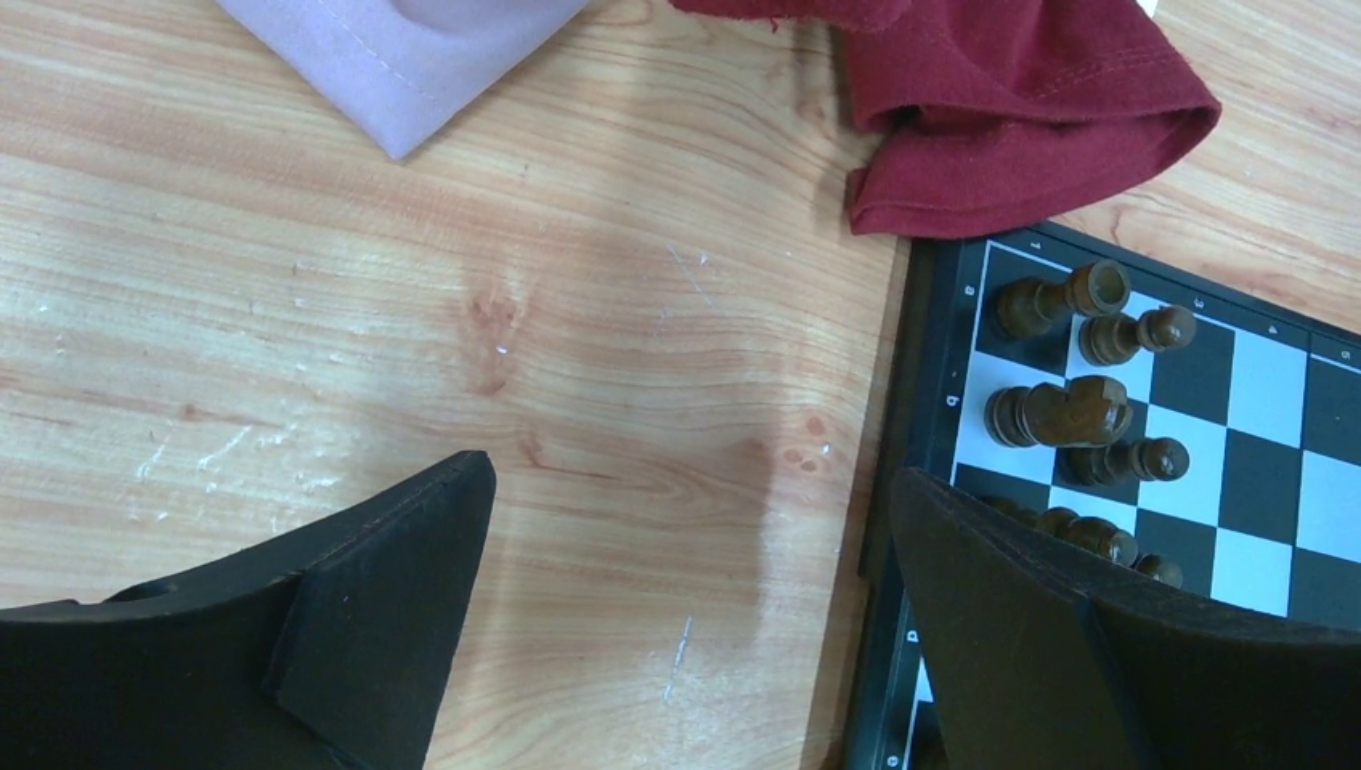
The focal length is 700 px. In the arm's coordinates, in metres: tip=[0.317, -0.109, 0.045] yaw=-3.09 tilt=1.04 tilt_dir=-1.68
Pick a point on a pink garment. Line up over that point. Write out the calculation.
Pink garment: at (398, 60)
Where the gripper would land: (655, 480)
Offset right in the image ≈ -0.066 m
Offset up in the image ≈ 0.091 m
Image right, in the arm's axes = (cos(yaw), sin(yaw)) = (cos(-3.09), sin(-3.09)) = (-0.999, -0.052)
Image up, in the arm's axes = (-sin(yaw), cos(yaw)) = (0.052, -0.999)
Move = offset right × image right + offset up × image up = -0.066 × (-0.999, -0.052) + 0.091 × (0.052, -0.999) = (0.071, -0.087) m
Target = tip + move = (0.317, -0.109) + (0.071, -0.087) = (0.388, -0.196) m
Distance to move = √(0.071² + (-0.087)²) = 0.112 m
Lined up to begin with (within 0.02 m)? 0.112 ≥ 0.02, so no
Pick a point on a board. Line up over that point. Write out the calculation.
Board: at (1249, 393)
Where the gripper would land: (655, 480)
Offset right in the image ≈ 0.189 m
Offset up in the image ≈ 0.030 m
Image right, in the arm's axes = (cos(yaw), sin(yaw)) = (cos(-3.09), sin(-3.09)) = (-0.999, -0.052)
Image up, in the arm's axes = (-sin(yaw), cos(yaw)) = (0.052, -0.999)
Move = offset right × image right + offset up × image up = 0.189 × (-0.999, -0.052) + 0.030 × (0.052, -0.999) = (-0.187, -0.040) m
Target = tip + move = (0.317, -0.109) + (-0.187, -0.040) = (0.130, -0.149) m
Distance to move = √((-0.187)² + (-0.040)²) = 0.191 m
Lined up to begin with (within 0.02 m)? 0.191 ≥ 0.02, so no
